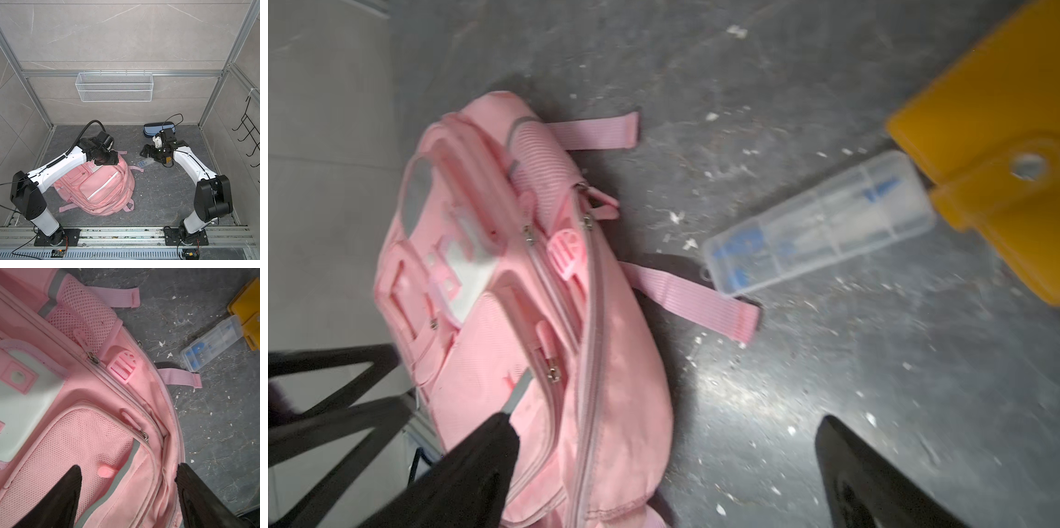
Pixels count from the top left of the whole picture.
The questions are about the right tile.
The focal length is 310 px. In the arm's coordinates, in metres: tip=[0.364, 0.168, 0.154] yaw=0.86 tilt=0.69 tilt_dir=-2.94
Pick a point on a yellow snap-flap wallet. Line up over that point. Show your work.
Yellow snap-flap wallet: at (1018, 165)
Where the gripper would land: (776, 315)
Offset right in the image ≈ 0.105 m
Offset up in the image ≈ 0.081 m
Image right, in the arm's axes = (cos(yaw), sin(yaw)) = (cos(0.86), sin(0.86)) = (0.652, 0.758)
Image up, in the arm's axes = (-sin(yaw), cos(yaw)) = (-0.758, 0.652)
Move = offset right * image right + offset up * image up = 0.105 * (0.652, 0.758) + 0.081 * (-0.758, 0.652) = (0.007, 0.132) m
Goal = tip + move = (0.364, 0.168) + (0.007, 0.132) = (0.371, 0.300) m
Length of the move = sqrt(0.007^2 + 0.132^2) = 0.132 m
Lined up before the move (within 0.02 m)? 0.132 >= 0.02, so no
